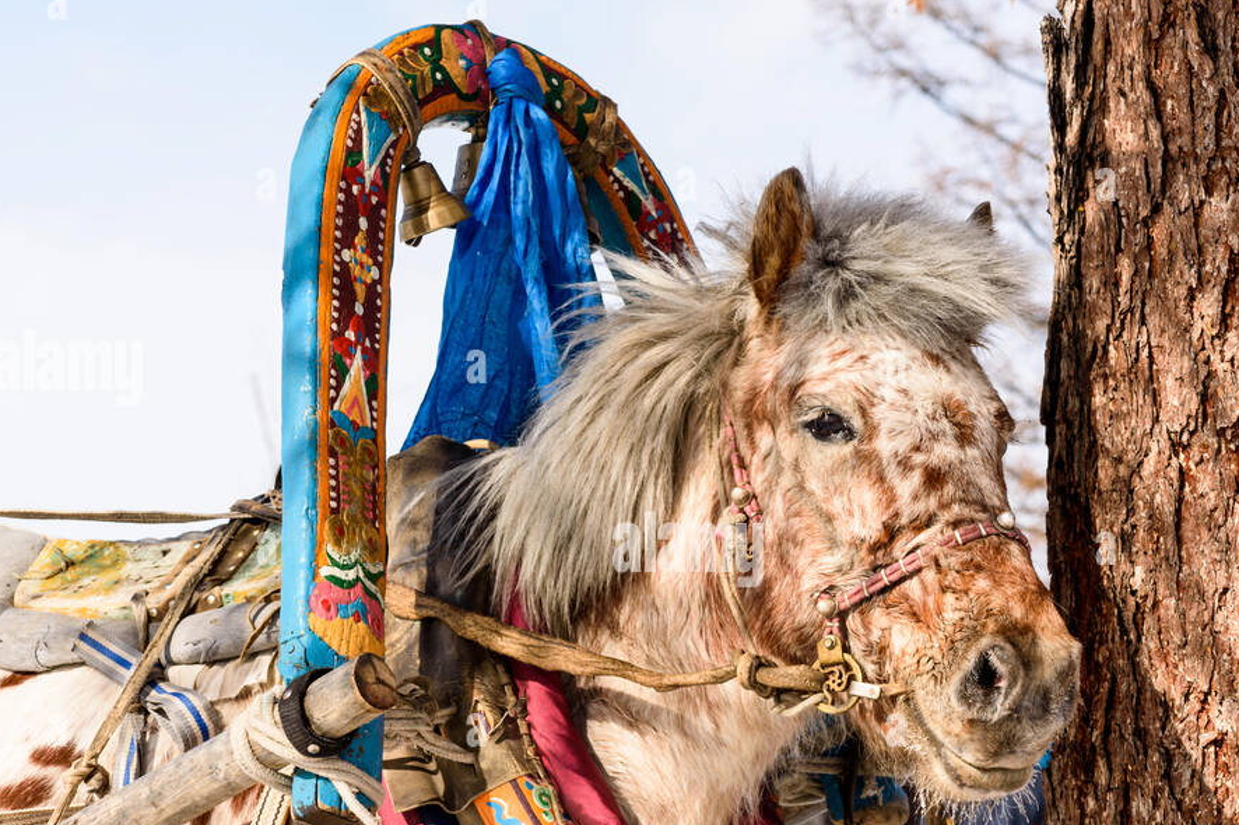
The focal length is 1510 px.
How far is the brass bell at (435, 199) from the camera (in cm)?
273.6
